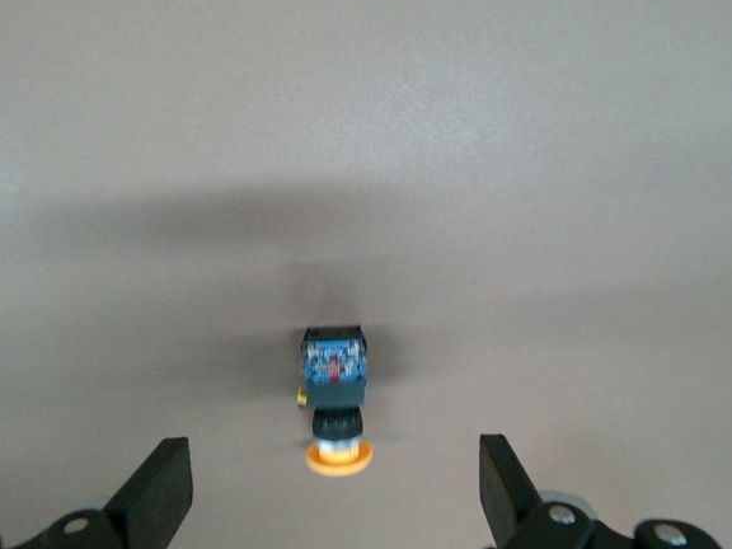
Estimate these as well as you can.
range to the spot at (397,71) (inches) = 10.2
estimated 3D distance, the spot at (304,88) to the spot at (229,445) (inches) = 8.4
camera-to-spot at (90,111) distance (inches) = 10.1
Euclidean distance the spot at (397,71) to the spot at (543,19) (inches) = 3.2
